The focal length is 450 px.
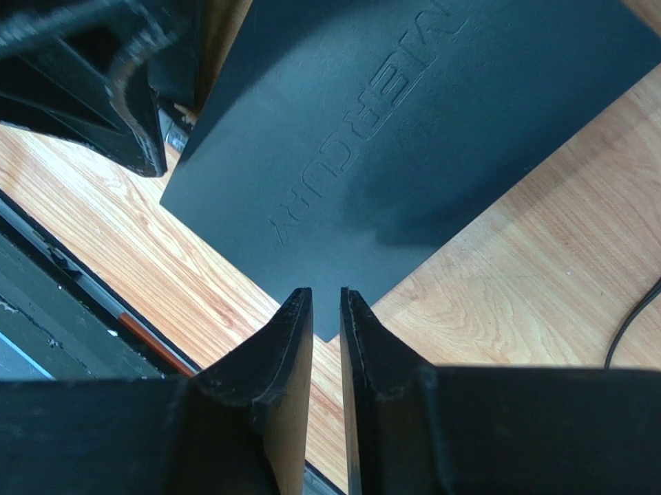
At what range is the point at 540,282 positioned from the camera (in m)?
0.177

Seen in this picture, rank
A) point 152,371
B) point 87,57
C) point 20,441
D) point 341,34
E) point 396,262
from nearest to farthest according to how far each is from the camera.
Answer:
point 20,441 < point 87,57 < point 341,34 < point 396,262 < point 152,371

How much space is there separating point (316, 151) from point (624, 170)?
103 mm

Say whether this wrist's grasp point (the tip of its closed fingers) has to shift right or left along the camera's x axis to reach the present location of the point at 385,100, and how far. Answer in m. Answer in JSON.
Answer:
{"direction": "right", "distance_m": 0.020}

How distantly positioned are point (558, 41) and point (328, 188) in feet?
0.278

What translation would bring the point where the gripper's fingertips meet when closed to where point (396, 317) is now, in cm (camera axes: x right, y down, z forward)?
(3.4, 1.7, 6.4)

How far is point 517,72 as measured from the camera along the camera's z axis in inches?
4.89

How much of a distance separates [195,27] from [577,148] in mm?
137

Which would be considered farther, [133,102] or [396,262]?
[396,262]

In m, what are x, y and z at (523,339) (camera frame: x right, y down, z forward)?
(0.084, 0.040, 0.194)

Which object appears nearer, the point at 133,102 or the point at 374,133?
the point at 133,102

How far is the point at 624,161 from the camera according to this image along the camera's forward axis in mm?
145

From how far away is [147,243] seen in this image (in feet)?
0.832

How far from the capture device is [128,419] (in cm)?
3.2

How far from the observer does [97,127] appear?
0.143m

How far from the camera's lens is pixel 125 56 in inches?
3.72

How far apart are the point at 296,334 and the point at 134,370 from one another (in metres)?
0.275

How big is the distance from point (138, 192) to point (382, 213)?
143mm

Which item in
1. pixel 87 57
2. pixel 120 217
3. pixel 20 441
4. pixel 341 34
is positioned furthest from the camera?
pixel 120 217

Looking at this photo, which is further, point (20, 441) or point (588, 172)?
point (588, 172)

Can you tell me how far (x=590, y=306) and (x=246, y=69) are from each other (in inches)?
6.21

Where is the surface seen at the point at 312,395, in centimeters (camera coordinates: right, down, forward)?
(-1.1, 9.0, 26.9)

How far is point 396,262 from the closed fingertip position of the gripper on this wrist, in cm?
3.7

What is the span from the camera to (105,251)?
0.272 meters

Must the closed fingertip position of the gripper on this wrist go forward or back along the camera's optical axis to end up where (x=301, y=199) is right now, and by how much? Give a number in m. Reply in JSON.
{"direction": "forward", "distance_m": 0.023}

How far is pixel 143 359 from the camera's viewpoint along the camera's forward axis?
1.041 feet

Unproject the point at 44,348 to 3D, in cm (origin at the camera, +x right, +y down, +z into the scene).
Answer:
(-23.3, 8.3, 35.6)
